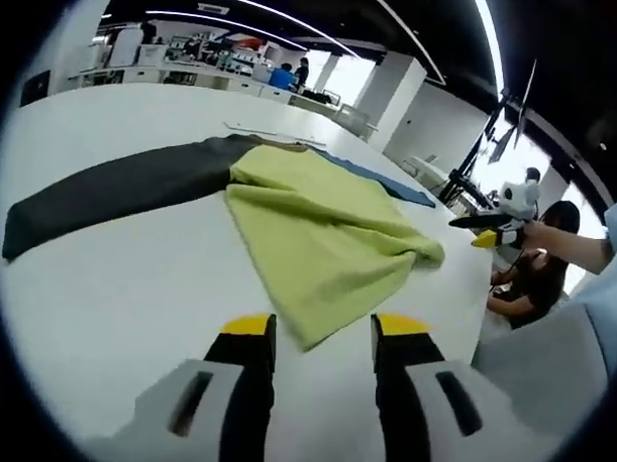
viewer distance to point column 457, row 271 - 12.3 inches.
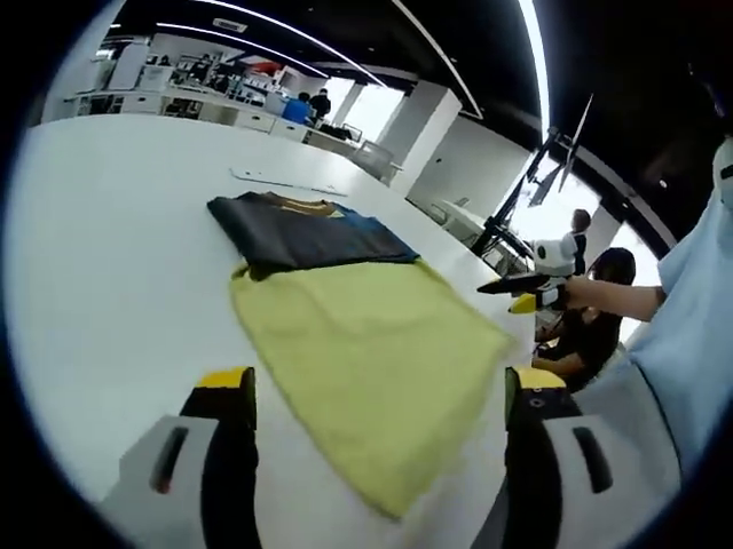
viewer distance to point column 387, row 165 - 109.4 inches.
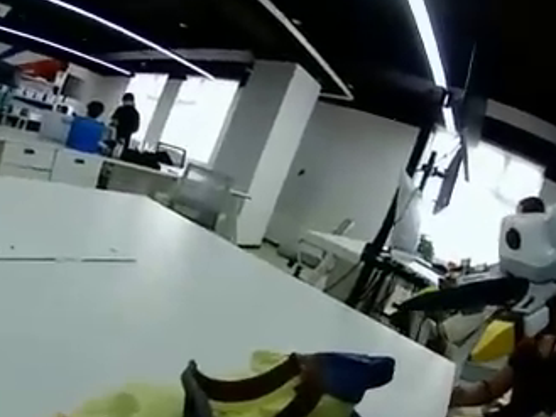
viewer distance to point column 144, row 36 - 189.9 inches.
